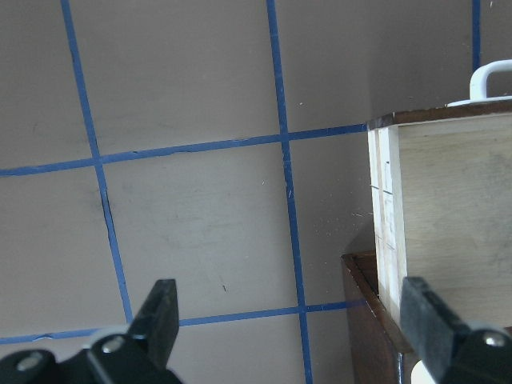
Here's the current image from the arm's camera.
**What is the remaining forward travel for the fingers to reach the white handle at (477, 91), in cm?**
The white handle at (477, 91) is 18.2 centimeters ahead.

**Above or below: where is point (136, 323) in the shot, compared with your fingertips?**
In the shot, point (136, 323) is below the fingertips.

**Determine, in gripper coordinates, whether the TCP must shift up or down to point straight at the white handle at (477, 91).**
It's up in the gripper's frame.

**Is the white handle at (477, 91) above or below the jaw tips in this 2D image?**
In the 2D image, the white handle at (477, 91) is above the jaw tips.

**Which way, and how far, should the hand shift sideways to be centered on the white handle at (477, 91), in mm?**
166 millimeters to the right, approximately.

